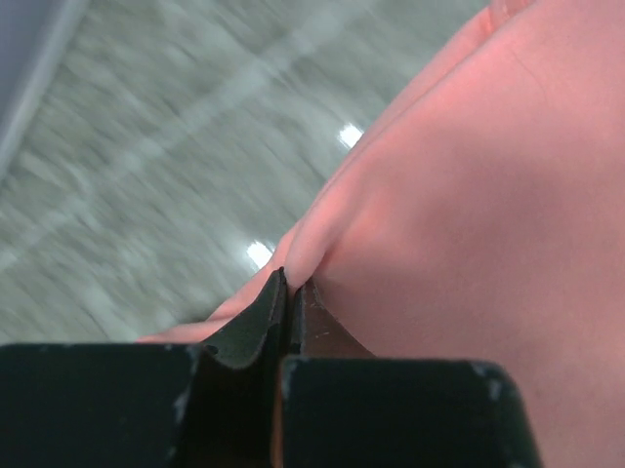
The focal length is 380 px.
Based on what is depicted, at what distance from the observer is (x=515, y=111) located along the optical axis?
125mm

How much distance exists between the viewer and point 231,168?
16.3 centimetres

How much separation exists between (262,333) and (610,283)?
118mm

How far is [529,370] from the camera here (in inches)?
5.42

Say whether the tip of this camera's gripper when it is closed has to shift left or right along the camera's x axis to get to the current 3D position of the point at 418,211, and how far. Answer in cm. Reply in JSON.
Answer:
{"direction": "right", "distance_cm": 4.4}

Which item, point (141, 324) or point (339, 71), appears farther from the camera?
point (141, 324)

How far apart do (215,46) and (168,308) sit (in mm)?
119

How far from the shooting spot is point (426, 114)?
5.15 inches

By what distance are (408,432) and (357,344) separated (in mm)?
53

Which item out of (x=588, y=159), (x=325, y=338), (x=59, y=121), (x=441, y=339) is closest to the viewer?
(x=325, y=338)

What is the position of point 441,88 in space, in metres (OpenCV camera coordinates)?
(0.044, -0.050, 0.128)

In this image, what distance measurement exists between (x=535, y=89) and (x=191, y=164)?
13.4 centimetres

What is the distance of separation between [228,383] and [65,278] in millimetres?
192

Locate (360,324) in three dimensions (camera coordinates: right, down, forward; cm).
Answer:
(2.0, 3.4, 15.0)

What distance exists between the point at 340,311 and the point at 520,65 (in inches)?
4.17

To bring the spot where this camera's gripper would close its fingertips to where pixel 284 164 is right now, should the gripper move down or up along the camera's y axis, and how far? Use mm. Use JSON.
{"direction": "up", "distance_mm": 47}

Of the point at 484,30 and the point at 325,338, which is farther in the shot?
the point at 484,30

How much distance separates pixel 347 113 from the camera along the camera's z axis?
147mm

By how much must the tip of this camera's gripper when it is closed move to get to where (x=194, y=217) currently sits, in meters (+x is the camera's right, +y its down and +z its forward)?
(-0.046, -0.026, 0.021)

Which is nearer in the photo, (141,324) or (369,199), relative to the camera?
(369,199)

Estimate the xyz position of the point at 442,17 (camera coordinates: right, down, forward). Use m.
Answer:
(0.047, -0.078, 0.134)

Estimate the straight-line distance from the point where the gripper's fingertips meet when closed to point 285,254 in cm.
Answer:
1.1

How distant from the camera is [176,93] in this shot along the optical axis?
165mm

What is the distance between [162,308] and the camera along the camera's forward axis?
18.2 cm

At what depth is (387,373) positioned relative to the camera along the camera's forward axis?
0.03m

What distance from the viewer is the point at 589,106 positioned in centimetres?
12.0

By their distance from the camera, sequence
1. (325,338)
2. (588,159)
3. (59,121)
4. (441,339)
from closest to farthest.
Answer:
(325,338) → (588,159) → (441,339) → (59,121)
